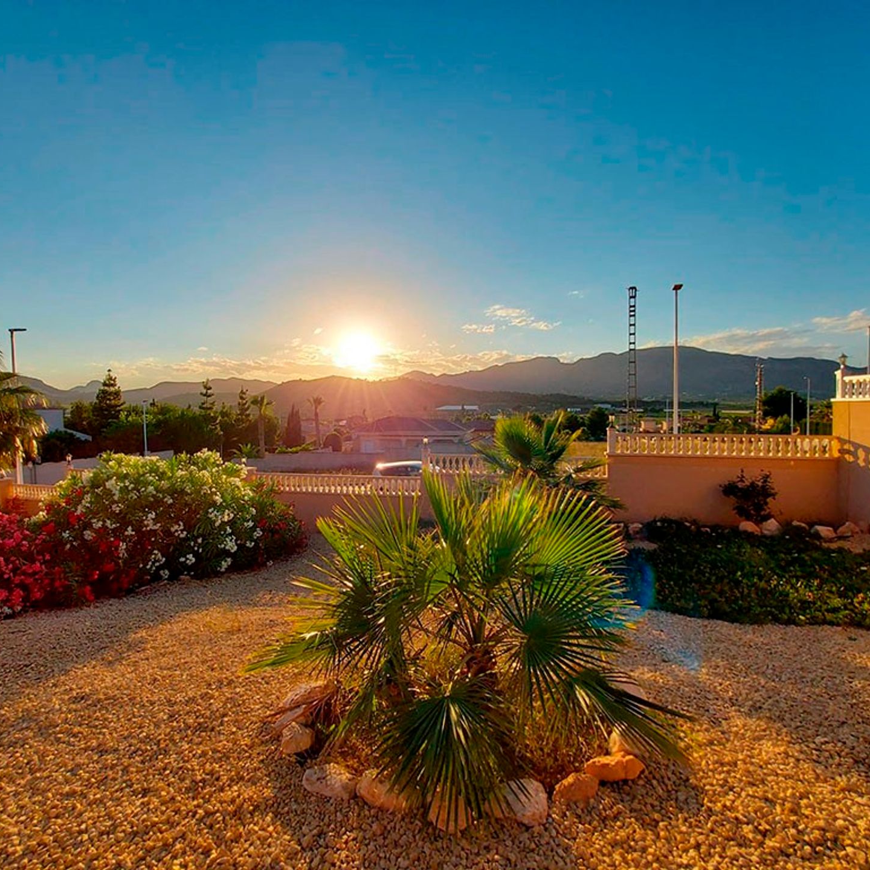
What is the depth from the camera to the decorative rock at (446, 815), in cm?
221.9
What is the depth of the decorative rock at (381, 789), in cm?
236.3
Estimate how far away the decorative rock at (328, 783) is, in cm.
250.4
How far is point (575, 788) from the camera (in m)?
2.39
